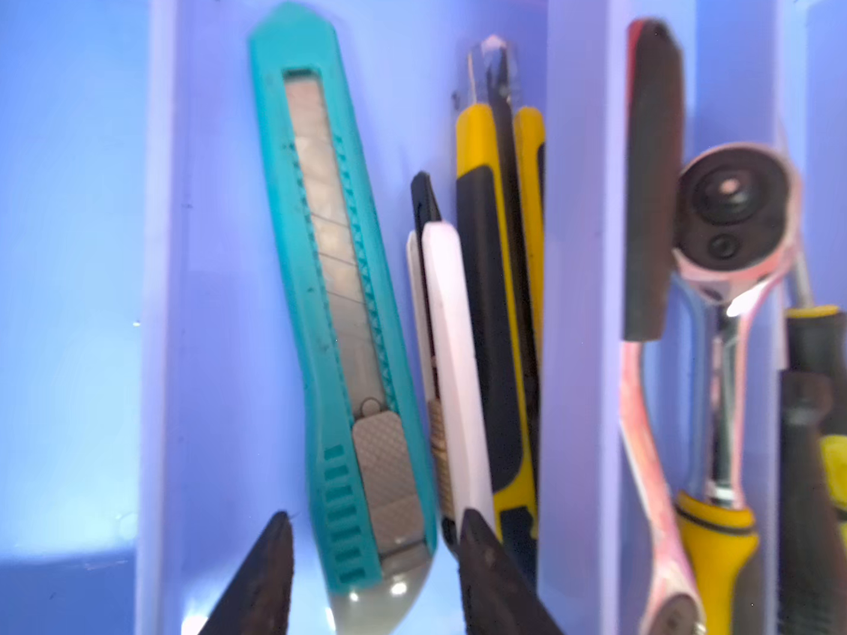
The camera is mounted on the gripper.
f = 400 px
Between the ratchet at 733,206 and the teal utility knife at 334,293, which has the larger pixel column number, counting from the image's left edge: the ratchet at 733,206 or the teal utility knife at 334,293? The ratchet.
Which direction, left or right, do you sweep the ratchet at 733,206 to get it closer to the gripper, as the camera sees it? Left.
